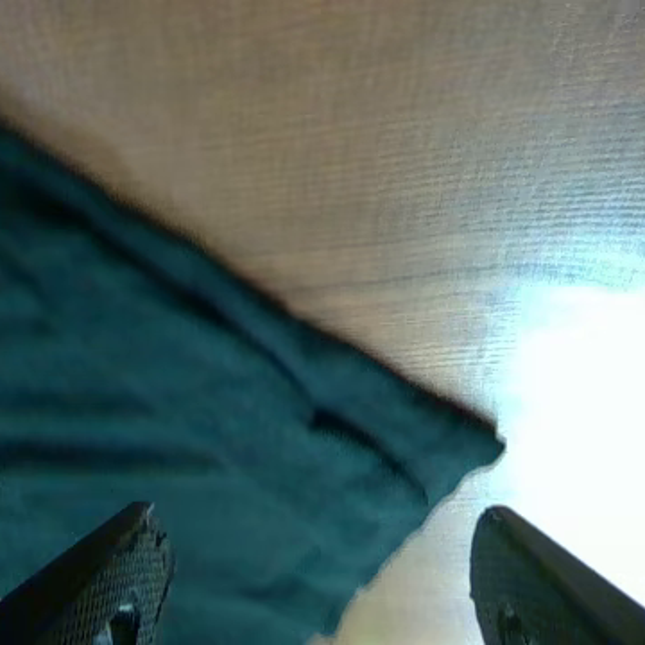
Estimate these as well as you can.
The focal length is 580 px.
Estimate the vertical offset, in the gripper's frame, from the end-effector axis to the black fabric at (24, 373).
2.0 inches down.
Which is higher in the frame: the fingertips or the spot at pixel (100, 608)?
The fingertips.
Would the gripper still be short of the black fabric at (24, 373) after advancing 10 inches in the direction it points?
Nope.
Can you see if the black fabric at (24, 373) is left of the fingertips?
Yep.
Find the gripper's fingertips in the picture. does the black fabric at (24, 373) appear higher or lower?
Higher.
